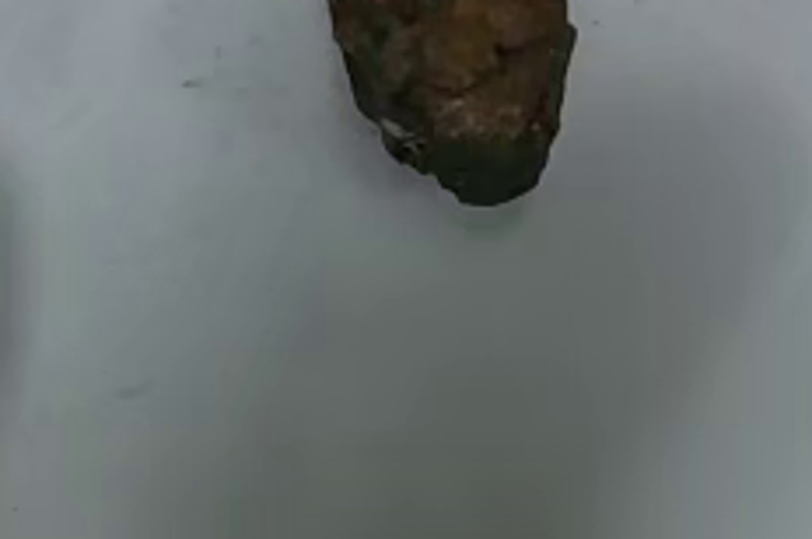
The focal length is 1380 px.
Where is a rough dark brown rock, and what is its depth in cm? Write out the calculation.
Location: (453, 36)
Edge pixels: (333, 18), (562, 104)
Size in pixels = √((562 - 333)² + (104 - 18)²) = 245 px
True size ≈ 2.0 cm
Depth = focal length · true size / size in pixels = 1380 · 2.0 / 245 = 11.3 cm
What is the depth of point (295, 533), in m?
0.14
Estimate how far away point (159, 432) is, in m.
0.14
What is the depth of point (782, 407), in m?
0.14
